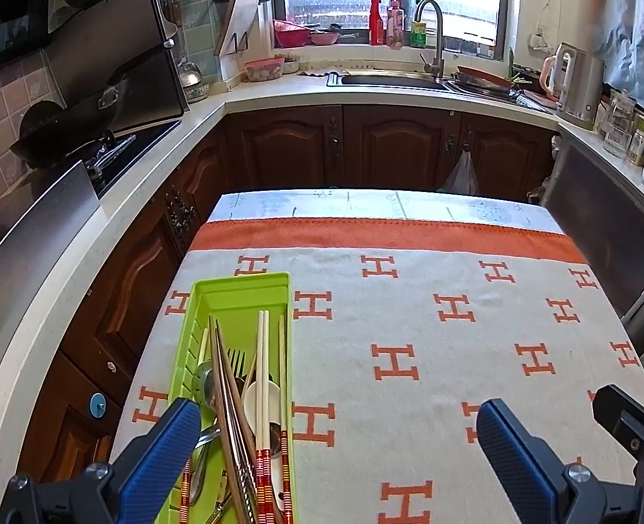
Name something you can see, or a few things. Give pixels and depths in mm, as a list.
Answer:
- bench (444, 321): 366 mm

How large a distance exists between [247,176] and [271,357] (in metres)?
0.834

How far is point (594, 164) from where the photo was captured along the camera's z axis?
0.680 m

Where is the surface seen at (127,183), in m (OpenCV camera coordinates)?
(-0.344, -0.150, 0.502)

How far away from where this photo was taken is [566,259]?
44.8 cm

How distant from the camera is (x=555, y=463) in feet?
0.194

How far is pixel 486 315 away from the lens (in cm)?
37.0

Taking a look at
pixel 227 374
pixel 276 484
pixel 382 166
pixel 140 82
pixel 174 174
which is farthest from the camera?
pixel 382 166

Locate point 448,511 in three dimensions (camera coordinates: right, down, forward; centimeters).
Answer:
(11.0, 21.1, 20.6)

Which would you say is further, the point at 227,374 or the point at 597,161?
the point at 597,161

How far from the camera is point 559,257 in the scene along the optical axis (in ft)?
1.485

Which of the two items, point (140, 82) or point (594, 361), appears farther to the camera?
point (140, 82)

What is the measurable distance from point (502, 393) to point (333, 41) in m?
1.462

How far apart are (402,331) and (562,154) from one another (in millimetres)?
970

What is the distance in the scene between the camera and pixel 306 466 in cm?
25.0

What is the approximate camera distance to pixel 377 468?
0.804 feet

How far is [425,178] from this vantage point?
103.3 cm

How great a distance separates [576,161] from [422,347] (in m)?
0.909
